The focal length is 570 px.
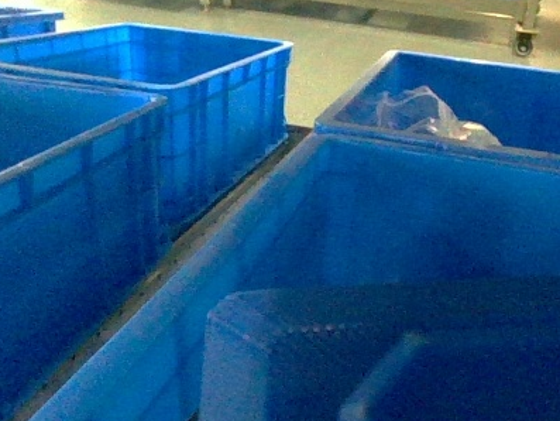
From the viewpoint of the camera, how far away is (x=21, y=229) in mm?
396

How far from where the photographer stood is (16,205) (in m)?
0.39

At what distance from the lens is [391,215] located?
488mm

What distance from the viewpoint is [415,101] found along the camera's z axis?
0.71 m

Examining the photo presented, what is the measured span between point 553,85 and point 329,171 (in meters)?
0.53

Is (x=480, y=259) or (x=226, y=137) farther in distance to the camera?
(x=226, y=137)

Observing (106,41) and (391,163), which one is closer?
(391,163)

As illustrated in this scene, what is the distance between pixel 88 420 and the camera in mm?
196

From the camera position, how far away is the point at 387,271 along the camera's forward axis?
508mm

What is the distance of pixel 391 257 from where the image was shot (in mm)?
502

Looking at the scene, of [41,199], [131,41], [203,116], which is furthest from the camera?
[131,41]

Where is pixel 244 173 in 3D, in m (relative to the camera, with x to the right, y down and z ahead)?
(-0.048, -0.053, 0.827)

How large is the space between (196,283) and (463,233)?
28.3 cm

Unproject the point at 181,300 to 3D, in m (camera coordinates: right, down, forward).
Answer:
(-0.042, 0.039, 0.254)

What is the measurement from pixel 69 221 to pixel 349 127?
0.24 meters

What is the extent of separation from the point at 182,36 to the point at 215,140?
35.6cm

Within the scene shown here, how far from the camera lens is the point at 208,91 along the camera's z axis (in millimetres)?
681
